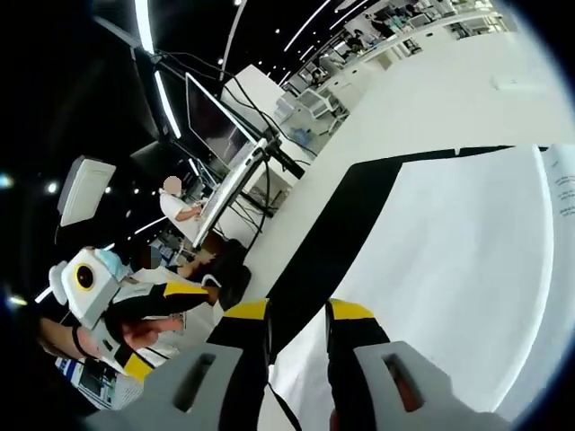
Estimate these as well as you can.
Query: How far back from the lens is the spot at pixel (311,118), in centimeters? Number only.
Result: 307.2
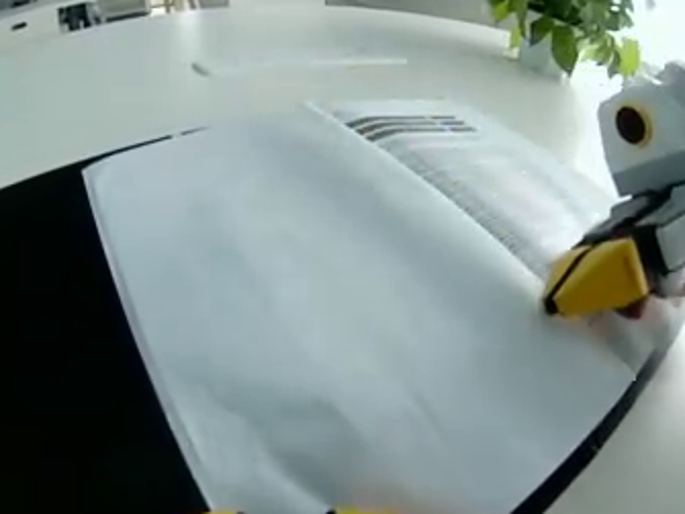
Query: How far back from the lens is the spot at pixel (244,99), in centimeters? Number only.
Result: 37.5
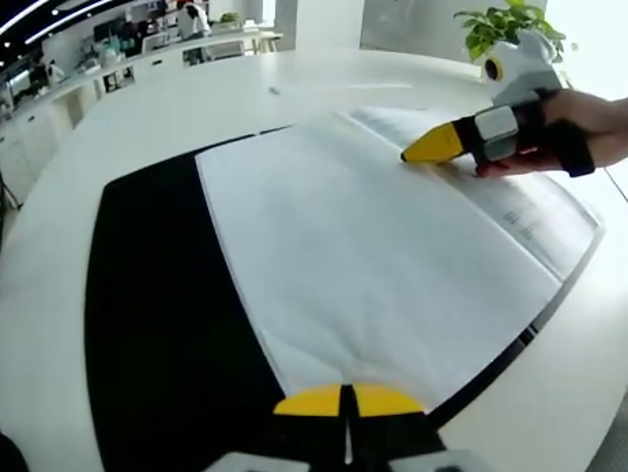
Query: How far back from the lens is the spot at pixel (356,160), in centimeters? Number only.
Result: 25.6
